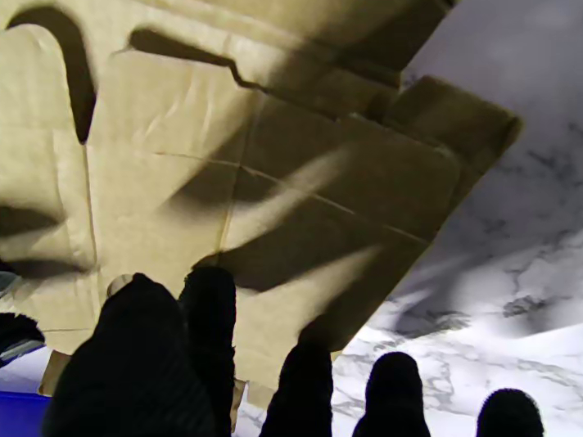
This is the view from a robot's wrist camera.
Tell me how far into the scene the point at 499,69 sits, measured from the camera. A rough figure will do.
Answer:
approx. 101 mm
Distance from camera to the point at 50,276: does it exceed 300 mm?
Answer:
no
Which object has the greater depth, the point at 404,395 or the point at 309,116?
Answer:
the point at 404,395
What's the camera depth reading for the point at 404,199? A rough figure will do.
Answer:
approx. 113 mm
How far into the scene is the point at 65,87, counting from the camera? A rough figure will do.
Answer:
approx. 107 mm
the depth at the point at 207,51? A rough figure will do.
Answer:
approx. 98 mm
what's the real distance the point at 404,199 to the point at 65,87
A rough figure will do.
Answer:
approx. 86 mm
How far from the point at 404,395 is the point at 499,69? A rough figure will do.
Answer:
approx. 86 mm
